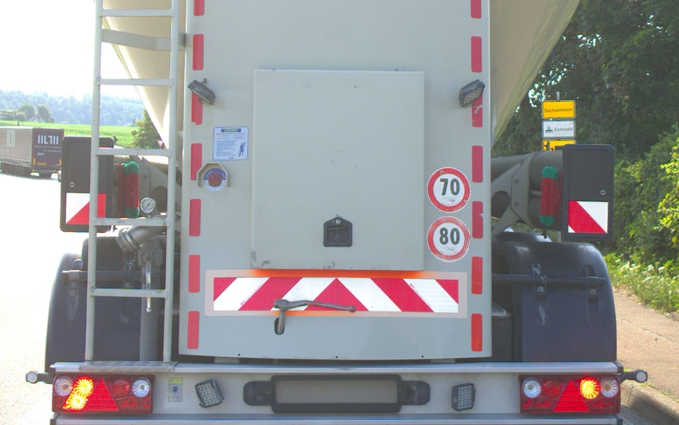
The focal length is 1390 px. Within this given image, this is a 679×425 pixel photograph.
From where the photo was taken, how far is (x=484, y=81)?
19.9 ft

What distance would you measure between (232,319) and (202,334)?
15 cm

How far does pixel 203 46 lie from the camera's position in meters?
6.12

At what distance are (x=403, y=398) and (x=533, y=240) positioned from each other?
2.30 metres

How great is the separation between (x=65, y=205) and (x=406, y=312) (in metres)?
1.60

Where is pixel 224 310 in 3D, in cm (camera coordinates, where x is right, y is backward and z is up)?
(-49, -591, -41)

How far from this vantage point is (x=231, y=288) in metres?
5.88

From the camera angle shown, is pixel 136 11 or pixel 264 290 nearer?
pixel 264 290

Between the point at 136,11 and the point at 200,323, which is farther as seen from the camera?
the point at 136,11

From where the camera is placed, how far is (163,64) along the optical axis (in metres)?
6.64

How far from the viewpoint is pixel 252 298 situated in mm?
5857

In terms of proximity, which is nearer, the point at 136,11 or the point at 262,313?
the point at 262,313

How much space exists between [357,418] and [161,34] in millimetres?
2052

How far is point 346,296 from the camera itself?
19.3ft

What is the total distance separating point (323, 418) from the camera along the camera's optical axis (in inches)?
231

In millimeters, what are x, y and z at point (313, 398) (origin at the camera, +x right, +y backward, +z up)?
(-108, -5863, -778)

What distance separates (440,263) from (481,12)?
110cm

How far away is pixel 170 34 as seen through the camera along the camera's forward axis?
6.61m

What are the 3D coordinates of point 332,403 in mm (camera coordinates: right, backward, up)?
(-28, -5872, -797)

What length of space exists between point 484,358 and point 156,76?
2.25 meters

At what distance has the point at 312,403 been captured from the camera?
19.3ft
